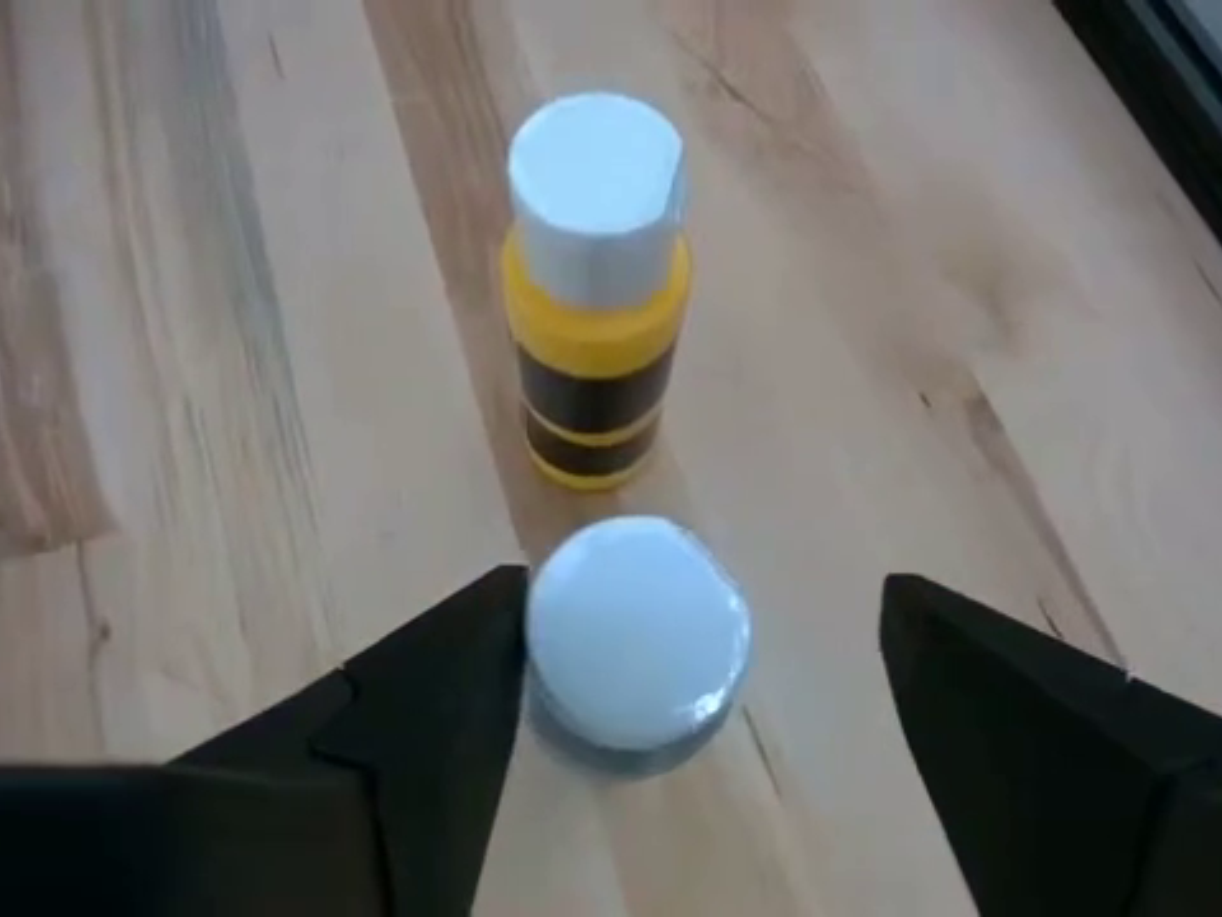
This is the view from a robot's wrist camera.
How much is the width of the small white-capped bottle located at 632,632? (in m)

0.026

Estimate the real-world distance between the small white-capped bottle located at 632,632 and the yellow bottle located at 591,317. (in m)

0.061

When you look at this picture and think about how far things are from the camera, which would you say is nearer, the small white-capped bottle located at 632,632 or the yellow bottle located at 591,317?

small white-capped bottle

